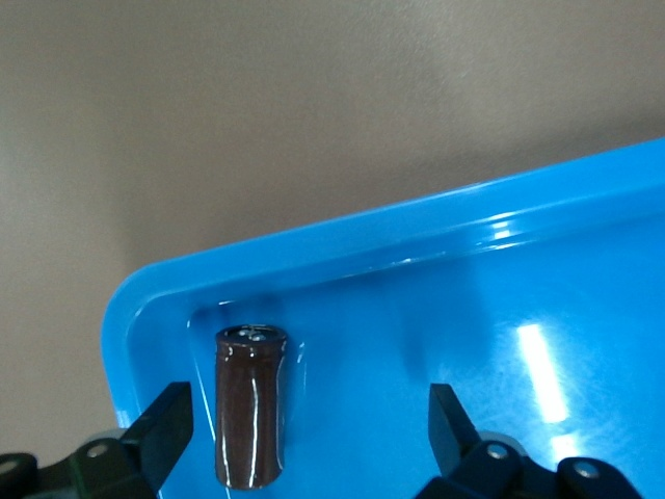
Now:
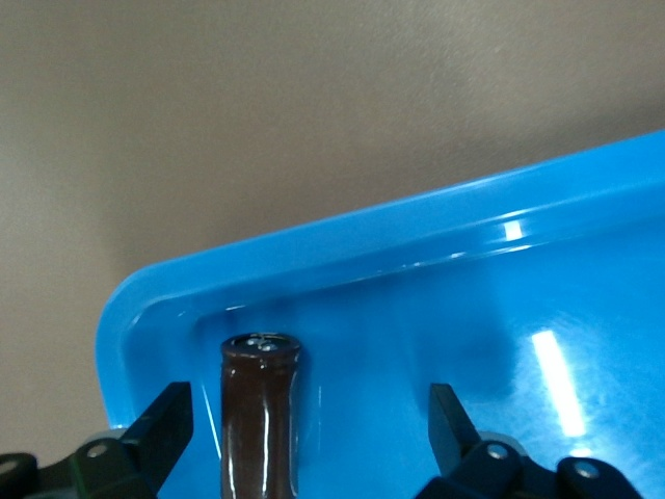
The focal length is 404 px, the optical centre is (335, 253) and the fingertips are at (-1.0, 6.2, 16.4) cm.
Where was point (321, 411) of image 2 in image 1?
[306, 394]
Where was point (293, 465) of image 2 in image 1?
[280, 443]
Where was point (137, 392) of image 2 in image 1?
[139, 379]
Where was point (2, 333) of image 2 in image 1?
[8, 324]
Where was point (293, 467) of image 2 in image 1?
[280, 445]
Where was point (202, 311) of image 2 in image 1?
[197, 305]
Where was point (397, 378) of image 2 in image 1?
[383, 367]
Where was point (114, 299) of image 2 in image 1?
[118, 295]
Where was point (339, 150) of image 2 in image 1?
[322, 160]
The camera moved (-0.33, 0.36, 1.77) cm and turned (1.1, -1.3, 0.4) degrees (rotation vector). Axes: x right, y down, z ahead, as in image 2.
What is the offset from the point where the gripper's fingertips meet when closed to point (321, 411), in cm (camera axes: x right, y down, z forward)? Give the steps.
Same point in image 1: (306, 394)
Lens distortion: small
Corrected for the turn = (306, 394) rotated by (-1.1, 1.3, -0.4) degrees = (316, 403)
Disparity in y = 403 - 411 = -8 px, too small to triangulate
Depth ~ 16.2 cm
Right of the camera = (x - centre x) * depth / focal length = (321 - 335) * 16.2 / 404 = -0.6 cm
Down from the camera = (y - centre y) * depth / focal length = (411 - 253) * 16.2 / 404 = 6.3 cm
Offset = (right, down, depth) - fingertips = (-0.6, 6.3, 16.2) - (-1.0, 6.2, 16.4) = (0.4, 0.1, -0.2) cm
Between the fingers? yes
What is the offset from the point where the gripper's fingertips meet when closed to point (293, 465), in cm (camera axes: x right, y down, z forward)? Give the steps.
Same point in image 1: (280, 443)
Lens distortion: small
Corrected for the turn = (280, 443) rotated by (-1.1, 1.3, -0.4) degrees = (290, 452)
Disparity in y = 452 - 465 = -13 px
Pixels from centre = 452 - 253 = 199 px
Depth = (focal length * move down - pixels from centre * move ahead) / disparity = (404 * 0.36 - 199 * 1.77) / (-13) = (145.44 - 352.23) / (-13) = -206.79 / (-13) = 15.9 cm
Right of the camera = (x - centre x) * depth / focal length = (293 - 335) * 15.9 / 404 = -1.7 cm
Down from the camera = (y - centre y) * depth / focal length = (465 - 253) * 15.9 / 404 = 8.3 cm
Offset = (right, down, depth) - fingertips = (-1.7, 8.3, 15.9) - (-1.0, 6.2, 16.4) = (-0.7, 2.1, -0.5) cm
Between the fingers? no
